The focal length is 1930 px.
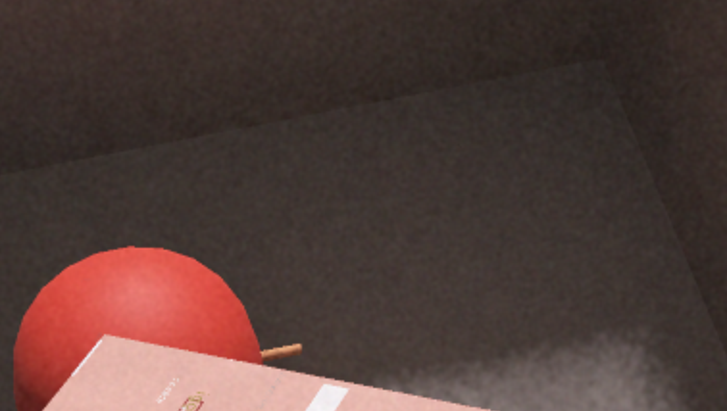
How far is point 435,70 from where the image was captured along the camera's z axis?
545 mm

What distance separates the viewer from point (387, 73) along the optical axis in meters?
0.541

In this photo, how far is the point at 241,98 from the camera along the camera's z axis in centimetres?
53.3

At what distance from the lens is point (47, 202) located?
52.9 cm

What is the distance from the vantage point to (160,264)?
1.473 feet

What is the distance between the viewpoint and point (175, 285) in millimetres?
443
